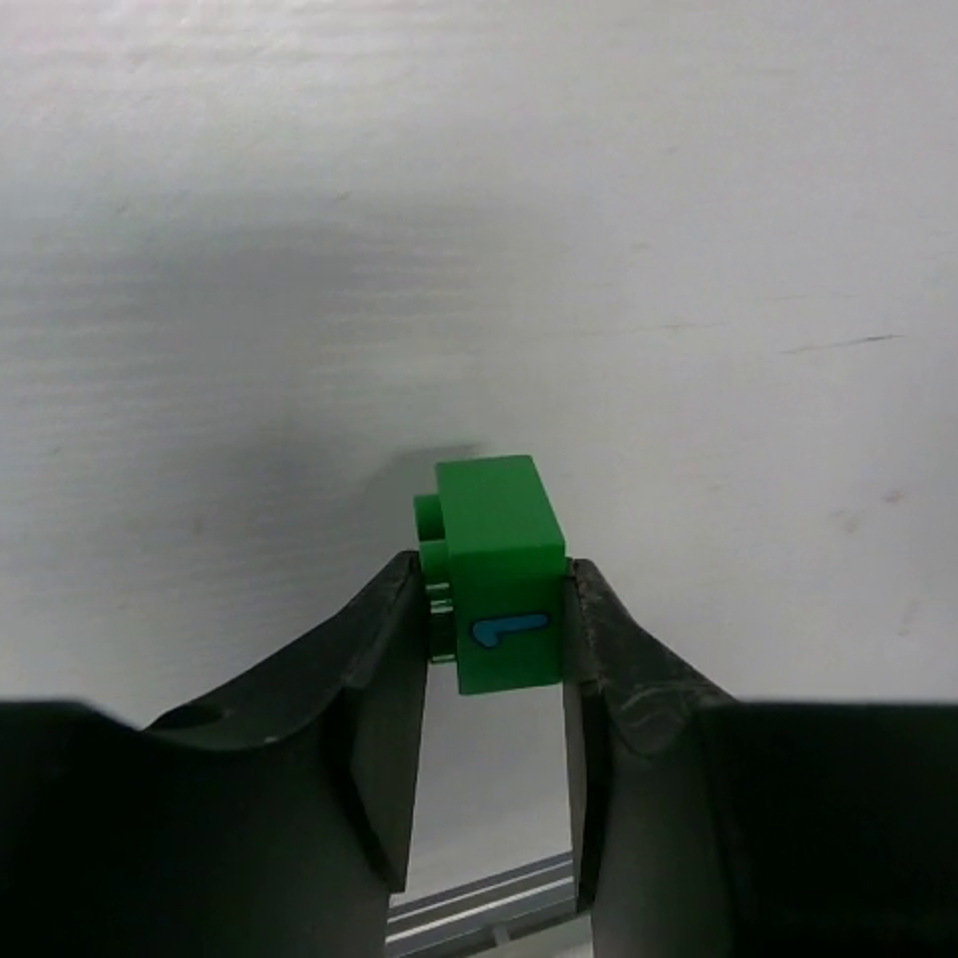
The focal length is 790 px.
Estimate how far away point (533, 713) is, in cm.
21.9
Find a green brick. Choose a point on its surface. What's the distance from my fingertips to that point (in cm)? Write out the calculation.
Where the fingertips would meet: pixel (497, 574), depth ≈ 14.9 cm
Green brick: pixel (493, 553), depth ≈ 13.3 cm
Forward = object depth - fingertip depth = 13.3 - 14.9 = -1.6 cm
Right of the fingertips ≈ 0.0 cm
Down from the fingertips ≈ -0.5 cm
Straight-line distance = sqrt(forward^2 + right^2 + down^2) = sqrt((-1.6)^2 + 0.0^2 + (-0.5)^2) = 1.7 cm
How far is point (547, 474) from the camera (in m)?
0.189
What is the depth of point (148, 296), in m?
0.143
